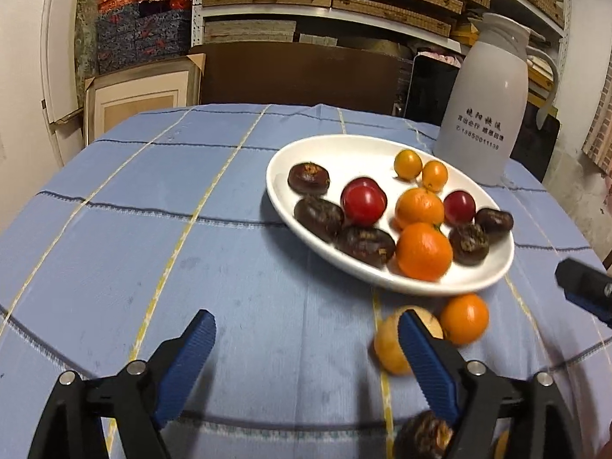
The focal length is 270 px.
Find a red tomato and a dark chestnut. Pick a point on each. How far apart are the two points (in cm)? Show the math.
Red tomato: pixel (364, 205), depth: about 19.1 cm
Dark chestnut: pixel (323, 217), depth: about 19.8 cm
Offset in the image plane: about 3.1 cm
Depth offset = 19.8 - 19.1 = 0.7 cm
Straight-line distance = sqrt(offset in the image plane^2 + depth offset^2) = sqrt(3.1^2 + 0.7^2) = 3.2 cm
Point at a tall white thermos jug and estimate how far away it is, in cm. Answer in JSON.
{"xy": [485, 111], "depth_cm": 30.5}
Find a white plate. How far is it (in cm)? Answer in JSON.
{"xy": [344, 156], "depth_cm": 32.6}
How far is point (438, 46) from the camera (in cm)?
87.4
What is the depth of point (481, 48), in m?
0.268
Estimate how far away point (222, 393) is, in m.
0.129
